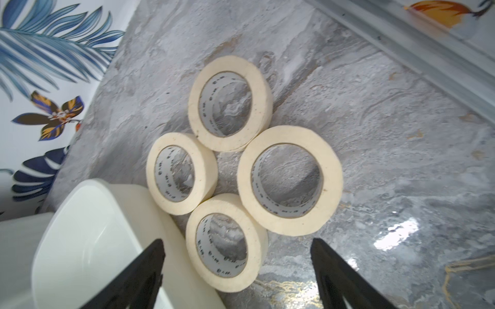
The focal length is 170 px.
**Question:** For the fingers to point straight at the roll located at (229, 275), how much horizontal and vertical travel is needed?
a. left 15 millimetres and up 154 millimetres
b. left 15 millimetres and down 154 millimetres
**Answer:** b. left 15 millimetres and down 154 millimetres

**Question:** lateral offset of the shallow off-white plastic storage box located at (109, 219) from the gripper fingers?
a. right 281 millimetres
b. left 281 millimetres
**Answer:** b. left 281 millimetres

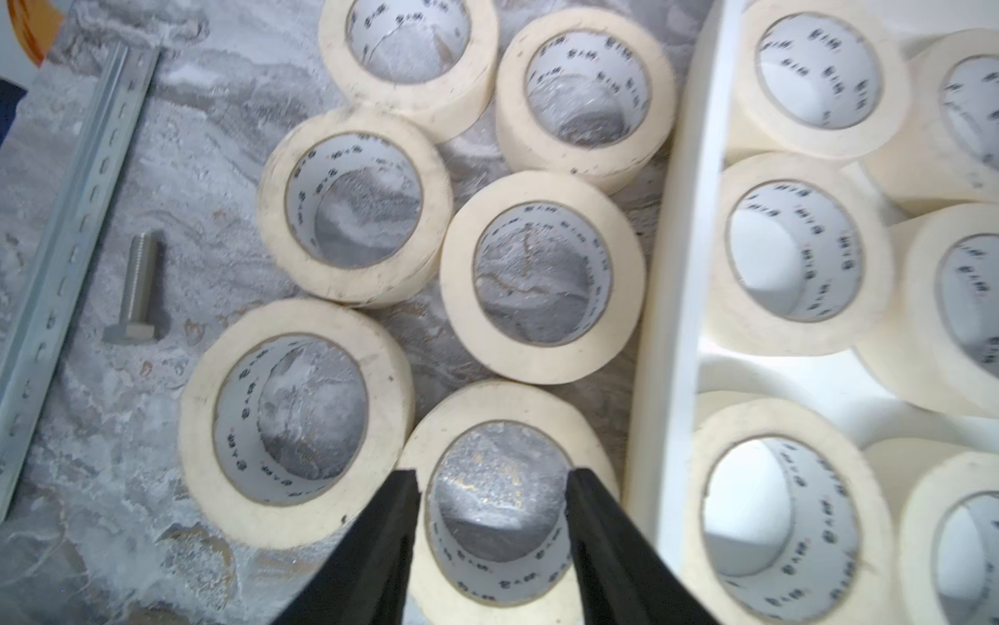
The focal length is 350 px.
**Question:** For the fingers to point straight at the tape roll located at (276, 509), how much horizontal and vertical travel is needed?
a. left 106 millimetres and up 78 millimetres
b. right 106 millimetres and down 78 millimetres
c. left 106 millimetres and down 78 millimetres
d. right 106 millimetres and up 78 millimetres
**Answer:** c. left 106 millimetres and down 78 millimetres

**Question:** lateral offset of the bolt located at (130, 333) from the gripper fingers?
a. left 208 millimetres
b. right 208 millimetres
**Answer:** a. left 208 millimetres

